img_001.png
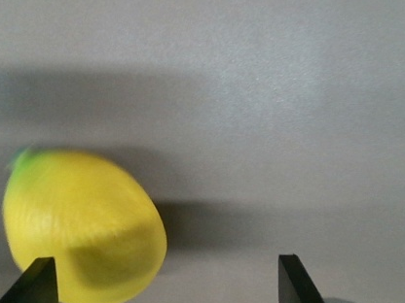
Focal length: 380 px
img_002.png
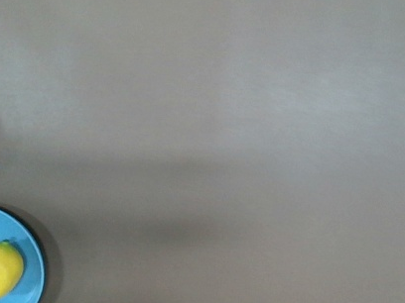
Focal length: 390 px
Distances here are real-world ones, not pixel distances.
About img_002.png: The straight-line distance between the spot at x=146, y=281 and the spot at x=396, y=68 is 468 mm.
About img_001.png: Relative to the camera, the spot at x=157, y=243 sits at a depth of 179 mm.
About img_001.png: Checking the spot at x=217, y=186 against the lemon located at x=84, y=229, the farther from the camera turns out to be the spot at x=217, y=186.
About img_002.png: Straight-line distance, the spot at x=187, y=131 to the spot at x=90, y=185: 161 mm.
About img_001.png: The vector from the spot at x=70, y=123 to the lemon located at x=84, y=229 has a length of 67 mm.
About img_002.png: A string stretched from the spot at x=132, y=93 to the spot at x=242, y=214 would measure 229 mm.
